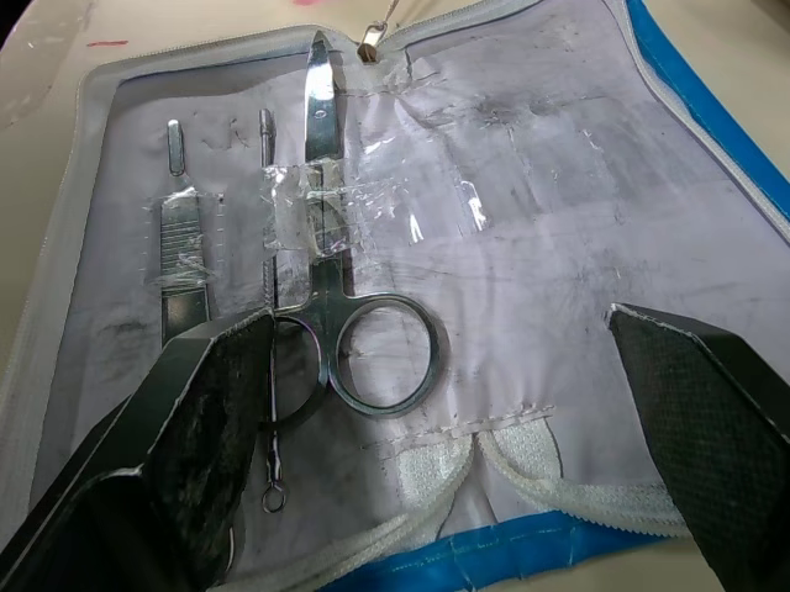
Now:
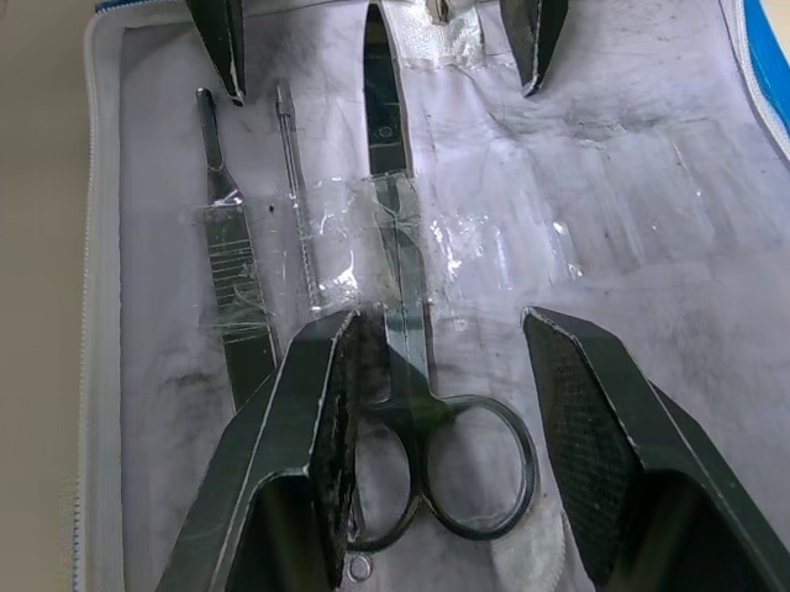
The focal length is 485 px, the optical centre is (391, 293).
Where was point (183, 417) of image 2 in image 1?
[116, 356]
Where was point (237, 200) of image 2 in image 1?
[192, 193]
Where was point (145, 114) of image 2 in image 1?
[124, 138]
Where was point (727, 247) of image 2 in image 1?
[634, 194]
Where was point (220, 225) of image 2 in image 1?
[174, 210]
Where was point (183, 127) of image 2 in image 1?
[153, 146]
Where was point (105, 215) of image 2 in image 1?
[79, 208]
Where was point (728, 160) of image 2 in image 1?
[632, 129]
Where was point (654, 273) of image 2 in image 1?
[561, 218]
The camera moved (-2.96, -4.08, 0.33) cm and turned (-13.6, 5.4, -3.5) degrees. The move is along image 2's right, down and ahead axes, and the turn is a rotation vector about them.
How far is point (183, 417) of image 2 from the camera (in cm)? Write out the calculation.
In image 1: (116, 356)
Lens distortion: small
Corrected for the turn = (116, 356) rotated by (13.6, -5.4, 3.5) degrees = (51, 221)
Parallax in y = 221 - 417 = -196 px
Pixels from centre = 221 - 293 = -72 px
Depth = (focal length · move down - pixels from centre · move ahead) / parallax = (485 · (-4.08) - (-72) · 0.33) / (-196) = (-1978.8 - (-23.76)) / (-196) = -1955.04 / (-196) = 10.0 cm
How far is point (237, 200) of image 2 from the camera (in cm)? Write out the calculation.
In image 1: (192, 193)
Lens distortion: small
Corrected for the turn = (192, 193) rotated by (13.6, -5.4, 3.5) degrees = (127, 40)
Parallax in y = 40 - 200 = -160 px
Pixels from centre = 40 - 293 = -253 px
Depth = (focal length · move down - pixels from centre · move ahead) / parallax = (485 · (-4.08) - (-253) · 0.33) / (-160) = (-1978.8 - (-83.49)) / (-160) = -1895.31 / (-160) = 11.8 cm
